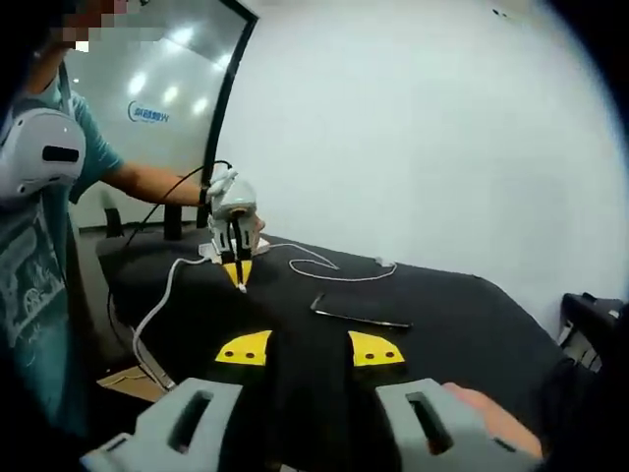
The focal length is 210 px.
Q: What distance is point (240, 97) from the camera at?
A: 36.9 in
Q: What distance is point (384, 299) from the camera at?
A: 15.1 in
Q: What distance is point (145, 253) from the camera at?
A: 16.4 in
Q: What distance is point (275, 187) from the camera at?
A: 35.0 in
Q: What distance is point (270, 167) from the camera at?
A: 35.1 in
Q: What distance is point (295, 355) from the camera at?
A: 8.0 in
